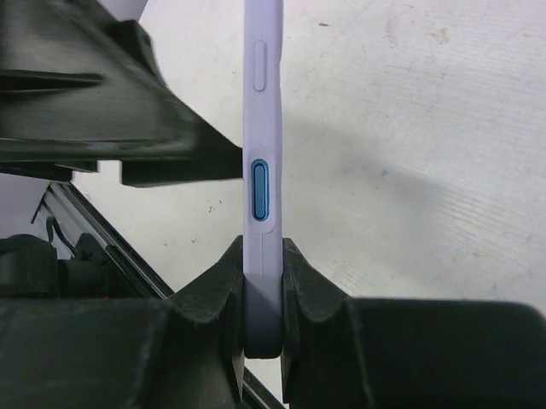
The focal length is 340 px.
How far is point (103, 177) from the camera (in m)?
0.544
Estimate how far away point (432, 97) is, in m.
0.276
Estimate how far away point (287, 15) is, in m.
0.388
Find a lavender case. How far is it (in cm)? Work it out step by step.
Position in the image: (260, 102)
Edge pixels: (243, 179), (281, 179)
Size in the image = 281 - 243 = 38 px
True size ≈ 1.1 cm
Depth = focal length * true size / size in the image = 340 * 1.1 / 38 = 9.8 cm
